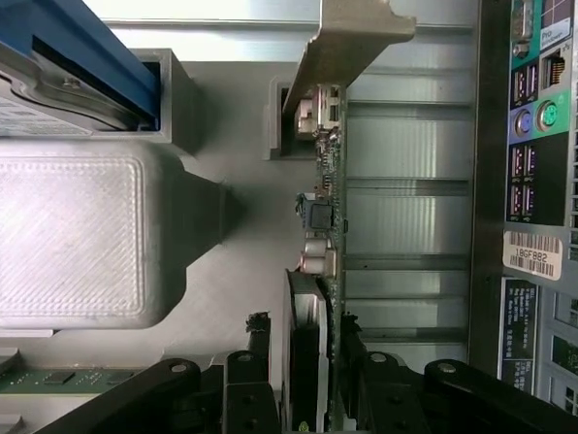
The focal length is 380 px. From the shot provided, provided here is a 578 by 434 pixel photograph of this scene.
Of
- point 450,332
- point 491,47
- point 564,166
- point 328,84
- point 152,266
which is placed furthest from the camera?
point 450,332

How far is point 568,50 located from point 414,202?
89 mm

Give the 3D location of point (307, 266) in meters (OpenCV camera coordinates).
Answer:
(0.007, 0.017, 0.135)

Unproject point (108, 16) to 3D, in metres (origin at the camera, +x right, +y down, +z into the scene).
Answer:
(-0.093, -0.103, 0.193)

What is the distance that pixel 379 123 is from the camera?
0.200 meters

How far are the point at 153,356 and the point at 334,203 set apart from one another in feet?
0.443

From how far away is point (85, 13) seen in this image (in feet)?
0.315

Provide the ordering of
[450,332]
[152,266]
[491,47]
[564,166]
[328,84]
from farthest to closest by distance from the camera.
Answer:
[450,332]
[491,47]
[564,166]
[328,84]
[152,266]

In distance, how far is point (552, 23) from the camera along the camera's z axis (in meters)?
0.157

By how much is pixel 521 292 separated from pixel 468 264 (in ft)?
0.088

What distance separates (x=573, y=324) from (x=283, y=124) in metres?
0.157

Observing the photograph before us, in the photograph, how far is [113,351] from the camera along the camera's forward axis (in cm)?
19.5

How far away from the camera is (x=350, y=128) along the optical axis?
7.86 inches

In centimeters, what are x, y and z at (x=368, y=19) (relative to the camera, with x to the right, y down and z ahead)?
(1.5, -3.8, 7.4)

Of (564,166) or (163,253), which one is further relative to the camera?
(564,166)

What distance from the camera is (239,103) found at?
193 millimetres

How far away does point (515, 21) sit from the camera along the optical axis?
177 mm

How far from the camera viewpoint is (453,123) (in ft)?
0.658

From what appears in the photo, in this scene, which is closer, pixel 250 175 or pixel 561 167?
pixel 561 167

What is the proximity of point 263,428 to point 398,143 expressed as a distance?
16.2 centimetres

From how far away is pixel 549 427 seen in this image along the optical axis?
7.6 cm

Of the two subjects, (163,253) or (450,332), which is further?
(450,332)

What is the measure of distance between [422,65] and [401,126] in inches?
1.31
